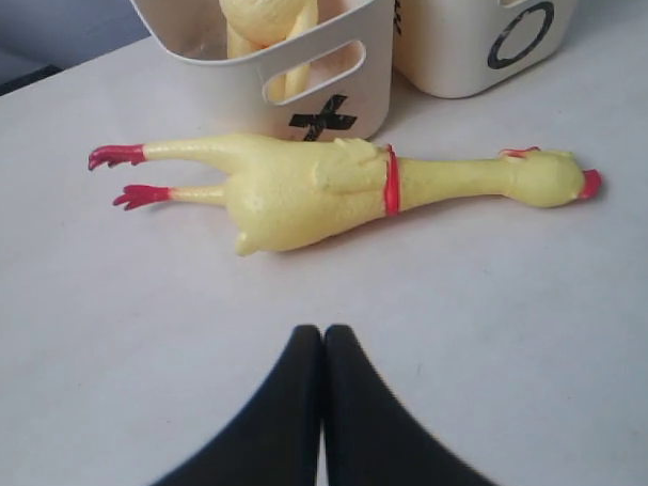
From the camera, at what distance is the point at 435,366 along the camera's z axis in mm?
357

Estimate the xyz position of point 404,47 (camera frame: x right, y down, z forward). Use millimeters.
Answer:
(70, -171, 456)

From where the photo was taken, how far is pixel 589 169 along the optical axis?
1.382 feet

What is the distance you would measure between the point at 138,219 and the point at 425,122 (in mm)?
266

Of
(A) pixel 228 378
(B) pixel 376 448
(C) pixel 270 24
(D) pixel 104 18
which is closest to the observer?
(B) pixel 376 448

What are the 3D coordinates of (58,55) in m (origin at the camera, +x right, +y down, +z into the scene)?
(-0.398, -0.281, 0.780)

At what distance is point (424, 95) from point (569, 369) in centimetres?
26.7

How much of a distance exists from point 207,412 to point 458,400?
16.6 cm

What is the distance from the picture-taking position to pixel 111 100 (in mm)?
536

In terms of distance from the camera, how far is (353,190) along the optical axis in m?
0.358

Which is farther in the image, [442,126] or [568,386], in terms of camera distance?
[442,126]

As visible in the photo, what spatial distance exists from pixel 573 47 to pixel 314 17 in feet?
0.814

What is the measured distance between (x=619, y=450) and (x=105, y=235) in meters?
0.403

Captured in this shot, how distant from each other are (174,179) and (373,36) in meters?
0.218

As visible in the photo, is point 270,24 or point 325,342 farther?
point 270,24

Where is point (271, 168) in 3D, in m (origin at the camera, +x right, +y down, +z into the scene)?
(-0.036, -0.051, 0.355)

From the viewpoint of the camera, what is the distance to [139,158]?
378 millimetres

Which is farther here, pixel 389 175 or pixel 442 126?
pixel 442 126

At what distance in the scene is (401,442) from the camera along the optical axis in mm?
73

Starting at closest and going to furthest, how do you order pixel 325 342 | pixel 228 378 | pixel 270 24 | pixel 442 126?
1. pixel 325 342
2. pixel 228 378
3. pixel 270 24
4. pixel 442 126

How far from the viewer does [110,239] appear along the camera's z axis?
1.458 feet

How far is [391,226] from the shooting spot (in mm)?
417

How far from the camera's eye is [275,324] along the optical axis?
0.387m
